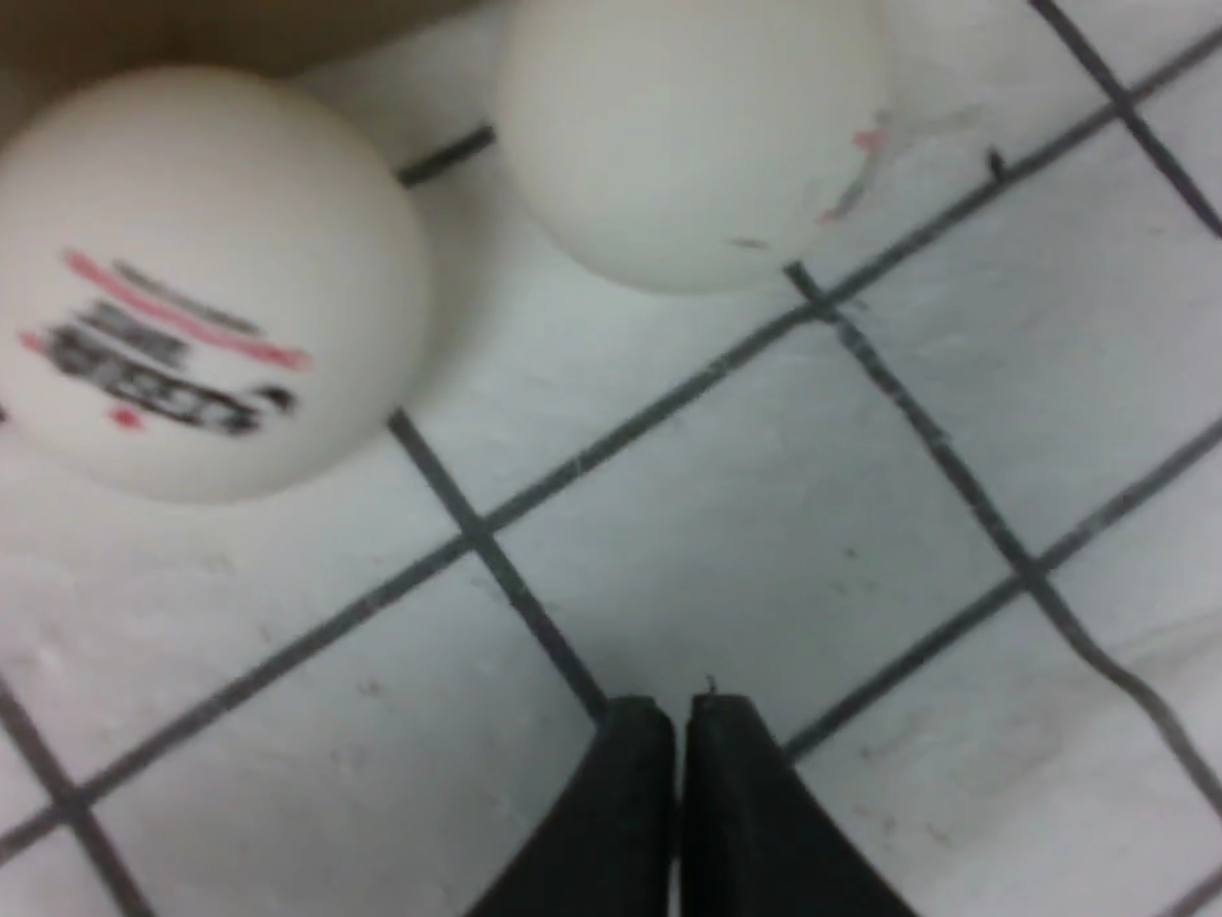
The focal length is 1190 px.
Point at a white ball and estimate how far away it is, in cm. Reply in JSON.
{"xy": [195, 258], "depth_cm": 9.7}
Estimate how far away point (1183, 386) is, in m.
0.143
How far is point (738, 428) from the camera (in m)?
0.135
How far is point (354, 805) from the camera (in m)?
0.121
